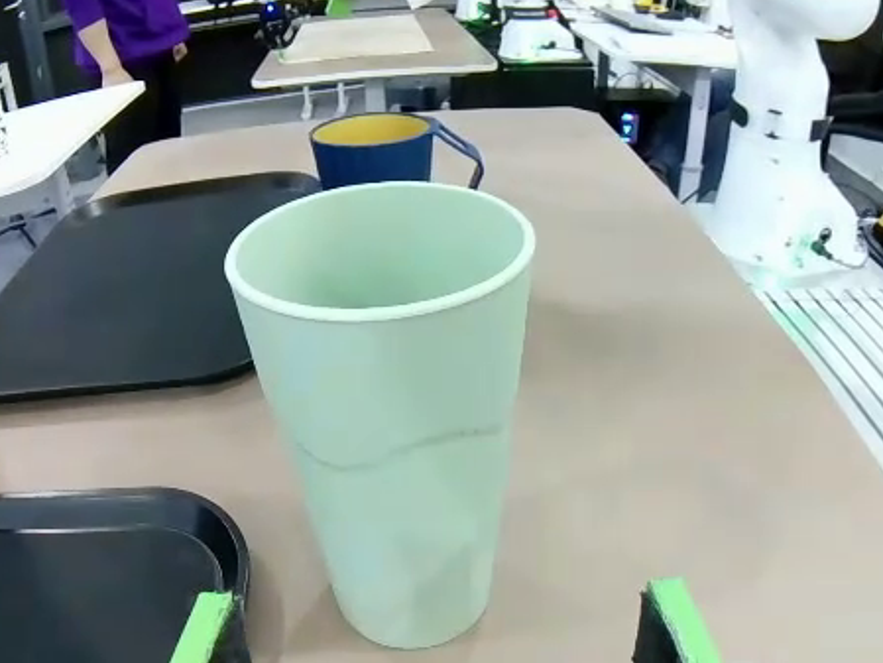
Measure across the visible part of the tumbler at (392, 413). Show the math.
True size ~ 7.1 cm
Edge pixels: (266, 398), (510, 427)
Size in the image = sqrt((510 - 266)**2 + (427 - 398)**2) = 246 px
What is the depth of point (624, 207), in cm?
59.9
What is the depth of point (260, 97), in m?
3.814
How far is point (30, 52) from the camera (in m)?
3.676
